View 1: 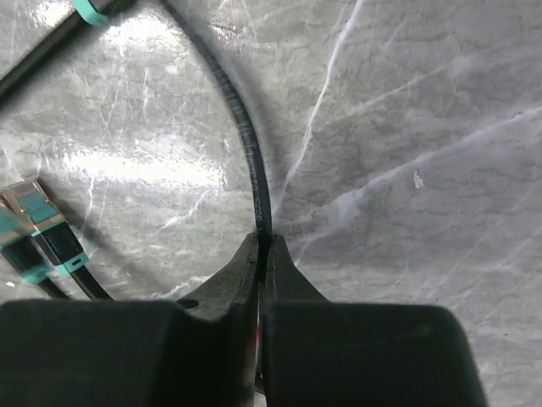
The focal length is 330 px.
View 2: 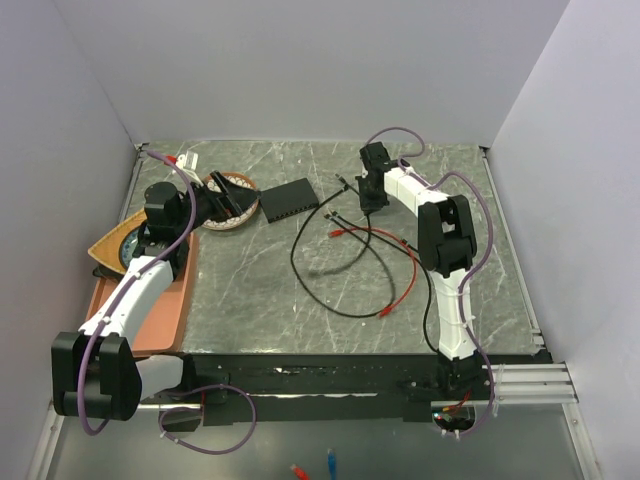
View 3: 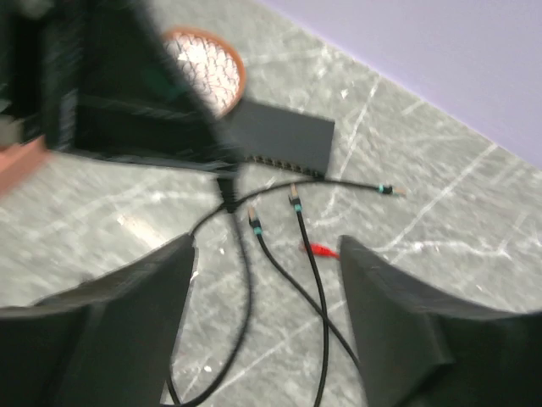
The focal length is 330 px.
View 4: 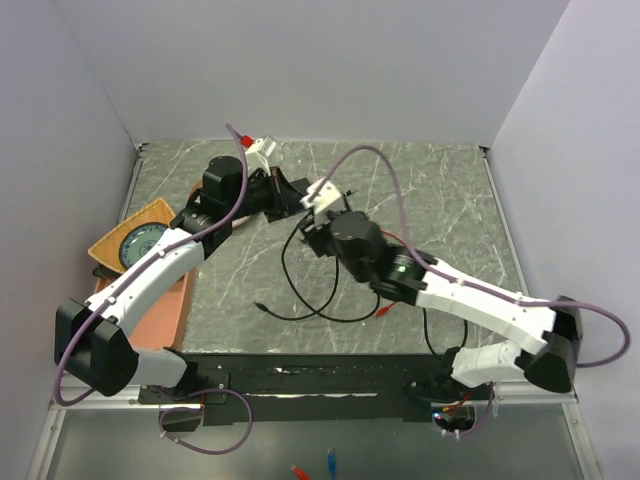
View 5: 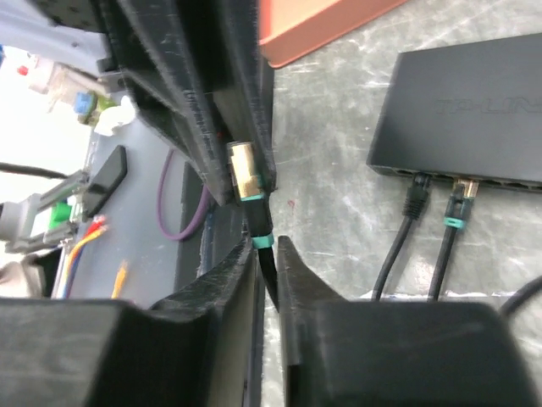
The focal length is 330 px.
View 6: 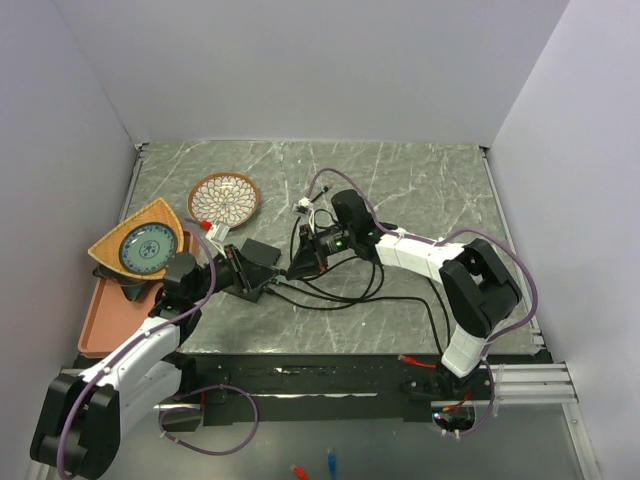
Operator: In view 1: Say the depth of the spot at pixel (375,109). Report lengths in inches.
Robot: 4.9 inches
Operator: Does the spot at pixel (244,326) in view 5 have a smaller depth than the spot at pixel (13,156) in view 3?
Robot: yep
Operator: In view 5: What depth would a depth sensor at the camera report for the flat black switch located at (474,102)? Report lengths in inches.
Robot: 8.9 inches
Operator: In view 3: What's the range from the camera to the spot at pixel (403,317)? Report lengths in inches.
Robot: 2.7 inches
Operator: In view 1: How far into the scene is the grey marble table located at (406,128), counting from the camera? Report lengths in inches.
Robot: 5.0 inches
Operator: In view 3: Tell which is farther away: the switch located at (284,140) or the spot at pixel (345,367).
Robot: the switch located at (284,140)
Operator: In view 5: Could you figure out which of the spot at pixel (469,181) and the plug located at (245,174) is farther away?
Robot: the spot at pixel (469,181)
